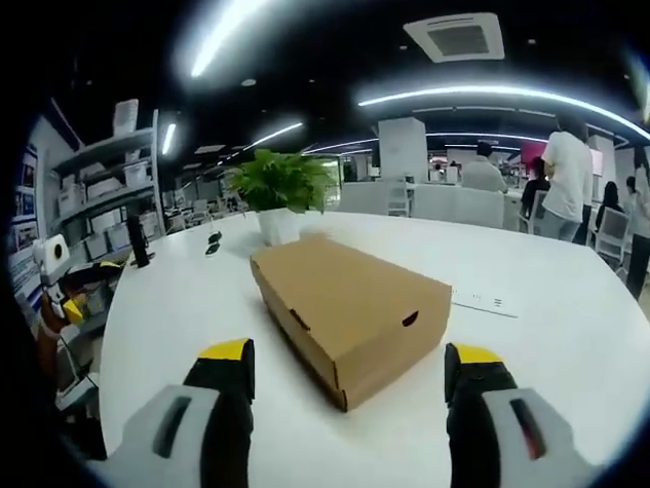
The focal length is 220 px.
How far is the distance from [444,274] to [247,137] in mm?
5558

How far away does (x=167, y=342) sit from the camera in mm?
276

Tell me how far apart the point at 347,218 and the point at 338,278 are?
0.834 metres

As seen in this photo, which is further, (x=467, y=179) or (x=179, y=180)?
(x=179, y=180)

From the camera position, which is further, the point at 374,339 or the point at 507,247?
the point at 507,247

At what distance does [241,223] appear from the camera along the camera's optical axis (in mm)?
1262

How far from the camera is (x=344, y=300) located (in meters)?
0.214

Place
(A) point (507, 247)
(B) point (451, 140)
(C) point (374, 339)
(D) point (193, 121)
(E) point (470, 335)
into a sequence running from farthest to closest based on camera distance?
(B) point (451, 140) > (D) point (193, 121) > (A) point (507, 247) > (E) point (470, 335) > (C) point (374, 339)

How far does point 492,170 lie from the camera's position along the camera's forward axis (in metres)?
1.790

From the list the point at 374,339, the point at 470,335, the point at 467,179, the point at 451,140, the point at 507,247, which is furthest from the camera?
the point at 451,140

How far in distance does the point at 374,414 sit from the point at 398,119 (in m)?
6.093

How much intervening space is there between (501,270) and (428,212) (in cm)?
59.5

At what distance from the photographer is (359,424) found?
0.154 m

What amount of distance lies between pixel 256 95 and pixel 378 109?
2.838 metres

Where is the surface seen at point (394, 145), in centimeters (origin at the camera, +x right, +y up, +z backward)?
(178.3, 259.9, -502.4)

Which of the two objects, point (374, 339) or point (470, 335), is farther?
point (470, 335)

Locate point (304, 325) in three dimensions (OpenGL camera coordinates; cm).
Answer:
(-1.9, -7.1, -18.1)

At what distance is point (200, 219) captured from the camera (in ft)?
15.793

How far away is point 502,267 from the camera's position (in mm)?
394

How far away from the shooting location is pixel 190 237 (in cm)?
108.7

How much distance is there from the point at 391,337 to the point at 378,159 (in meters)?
5.831

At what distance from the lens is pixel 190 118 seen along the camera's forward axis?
2861 mm

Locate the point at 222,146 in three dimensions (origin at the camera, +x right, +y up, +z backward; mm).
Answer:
(-2665, 2486, -4676)
